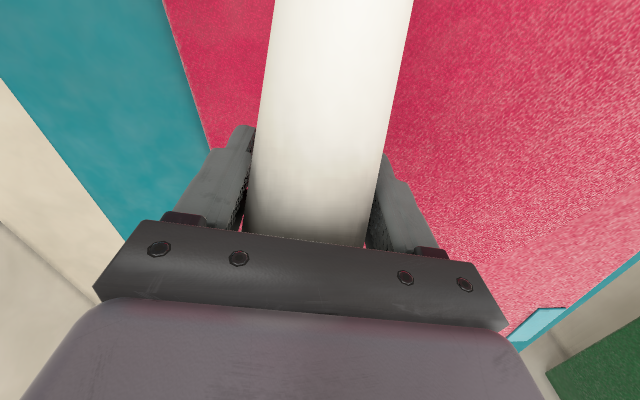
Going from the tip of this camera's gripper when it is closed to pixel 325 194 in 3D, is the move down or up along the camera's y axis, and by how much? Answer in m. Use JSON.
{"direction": "down", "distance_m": 0.022}

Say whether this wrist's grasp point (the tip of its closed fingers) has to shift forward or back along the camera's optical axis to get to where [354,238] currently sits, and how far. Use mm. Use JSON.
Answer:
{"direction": "back", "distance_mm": 51}

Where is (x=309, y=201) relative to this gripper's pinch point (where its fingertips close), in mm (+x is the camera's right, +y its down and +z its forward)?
(2, 25, -62)

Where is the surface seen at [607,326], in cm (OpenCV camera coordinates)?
(207.0, 91.1, 181.1)

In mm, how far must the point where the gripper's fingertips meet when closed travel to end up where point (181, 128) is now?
304

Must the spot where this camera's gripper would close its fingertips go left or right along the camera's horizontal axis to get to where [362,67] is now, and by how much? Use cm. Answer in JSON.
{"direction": "right", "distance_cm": 2.0}

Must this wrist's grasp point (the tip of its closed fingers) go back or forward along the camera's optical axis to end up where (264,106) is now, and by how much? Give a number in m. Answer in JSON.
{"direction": "back", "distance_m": 0.052}

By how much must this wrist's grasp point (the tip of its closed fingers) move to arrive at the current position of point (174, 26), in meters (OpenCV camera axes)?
(-0.152, -0.164, 0.122)

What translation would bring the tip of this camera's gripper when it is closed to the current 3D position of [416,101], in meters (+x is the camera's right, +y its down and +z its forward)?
(0.133, -0.105, 0.180)

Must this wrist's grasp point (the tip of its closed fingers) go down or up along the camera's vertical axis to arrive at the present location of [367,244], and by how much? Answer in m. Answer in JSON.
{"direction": "down", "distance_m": 0.046}

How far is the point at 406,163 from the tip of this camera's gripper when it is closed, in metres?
0.280

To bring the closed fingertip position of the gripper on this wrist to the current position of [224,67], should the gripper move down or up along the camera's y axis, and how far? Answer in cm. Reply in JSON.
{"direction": "up", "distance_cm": 13.3}

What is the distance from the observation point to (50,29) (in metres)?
0.289

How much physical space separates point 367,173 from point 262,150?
4.2 cm

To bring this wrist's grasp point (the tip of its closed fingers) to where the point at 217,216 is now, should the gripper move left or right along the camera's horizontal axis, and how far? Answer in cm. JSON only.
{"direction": "left", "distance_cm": 2.8}

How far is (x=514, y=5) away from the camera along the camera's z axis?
269 millimetres

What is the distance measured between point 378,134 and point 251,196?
0.057m

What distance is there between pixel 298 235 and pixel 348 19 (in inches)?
2.94

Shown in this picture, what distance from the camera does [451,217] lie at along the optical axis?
0.470 m

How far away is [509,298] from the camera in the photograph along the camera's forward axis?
669 millimetres
